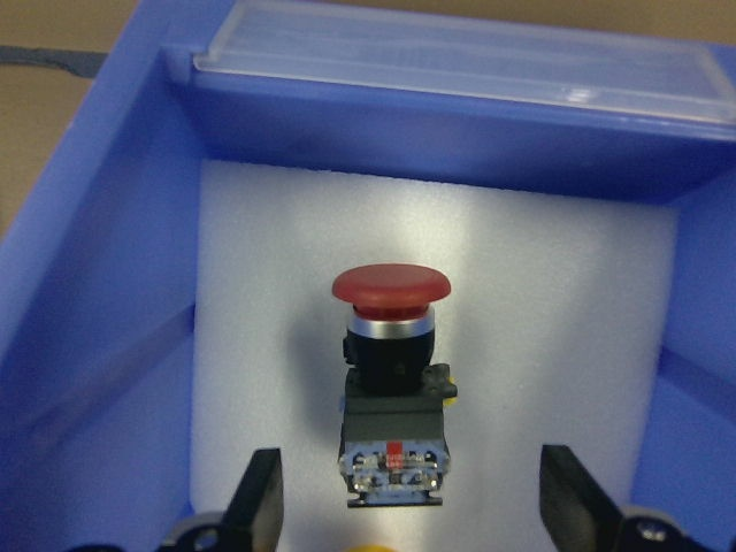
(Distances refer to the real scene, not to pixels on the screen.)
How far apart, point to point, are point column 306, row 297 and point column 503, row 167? Approx. 8.5cm
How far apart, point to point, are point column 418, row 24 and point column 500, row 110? Approx. 4.1cm
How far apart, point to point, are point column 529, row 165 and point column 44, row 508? Approx. 16.5cm
